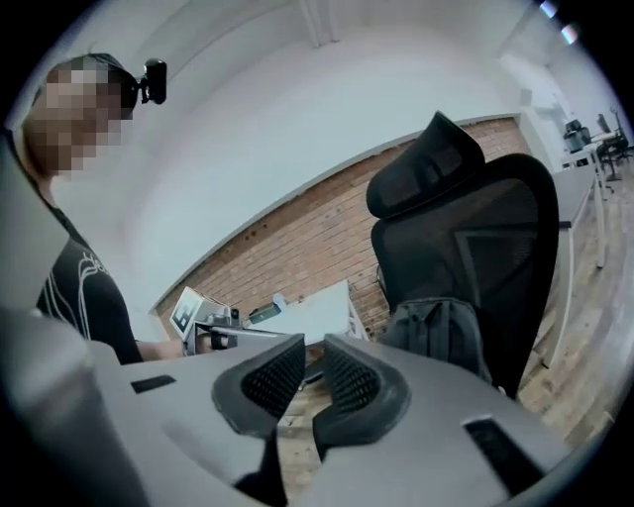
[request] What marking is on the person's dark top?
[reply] pale curved lines
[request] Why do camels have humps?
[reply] Their humps store fat, which they can use for energy when food is scarce.
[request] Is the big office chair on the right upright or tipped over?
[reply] upright
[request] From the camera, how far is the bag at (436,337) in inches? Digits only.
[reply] 7.8
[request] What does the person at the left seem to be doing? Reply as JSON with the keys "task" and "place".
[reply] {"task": "standing and handling something at a work surface", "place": "office or workshop"}
